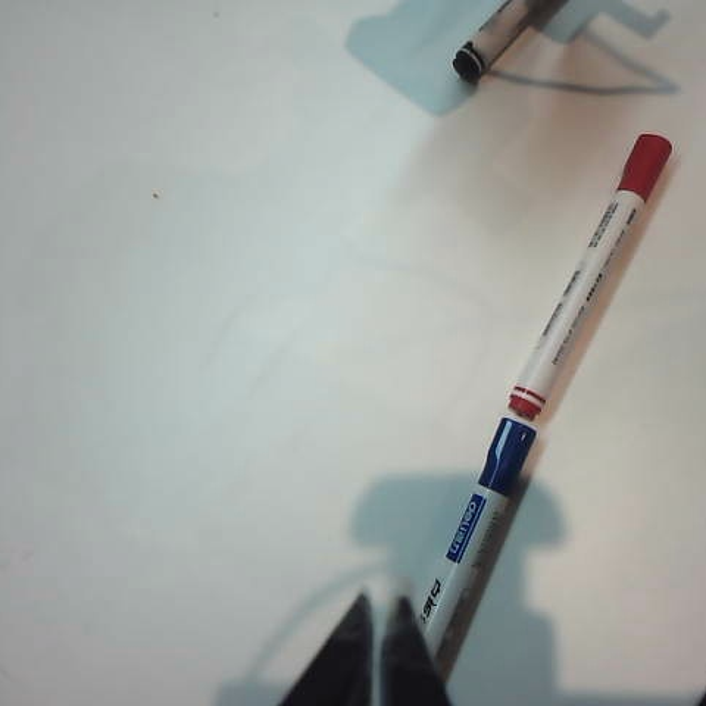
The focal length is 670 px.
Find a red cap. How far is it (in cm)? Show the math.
Position in the image: (650, 150)
Opposite edges: (631, 190), (659, 135)
Apparent size = √((659 − 631)² + (190 − 135)²) = 62 px
Actual size ≈ 2.9 cm
Depth = focal length × actual size / apparent size = 670 × 2.9 / 62 = 31.3 cm
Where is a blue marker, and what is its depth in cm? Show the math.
Position in the image: (471, 547)
Opposite edges: (456, 529), (493, 545)
Apparent size = √((493 − 456)² + (545 − 529)²) = 40 px
Actual size ≈ 1.7 cm
Depth = focal length × actual size / apparent size = 670 × 1.7 / 40 = 28.5 cm
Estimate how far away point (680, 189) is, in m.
0.32
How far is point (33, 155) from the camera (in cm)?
38.7
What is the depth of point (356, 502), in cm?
30.0
